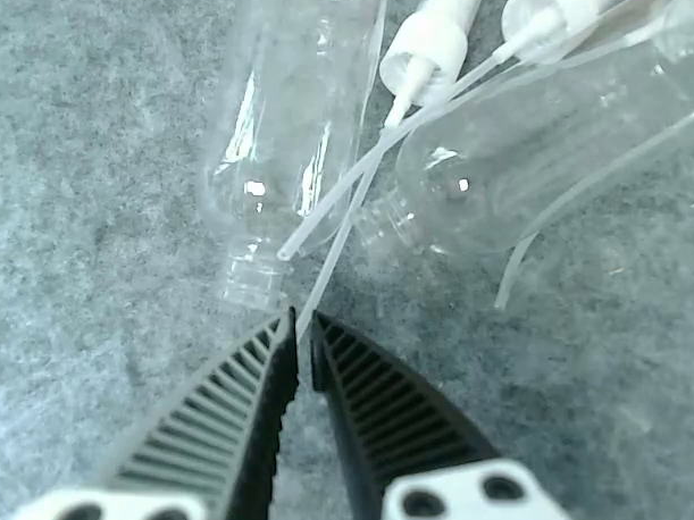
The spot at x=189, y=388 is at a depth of 0.103m.
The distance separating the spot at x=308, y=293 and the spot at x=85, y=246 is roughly 0.075m.
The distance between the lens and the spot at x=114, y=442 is 0.150m.
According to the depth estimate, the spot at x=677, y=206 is 0.160m from the camera.
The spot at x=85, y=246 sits 0.168m from the camera.
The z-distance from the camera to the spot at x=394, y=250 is 0.161m.
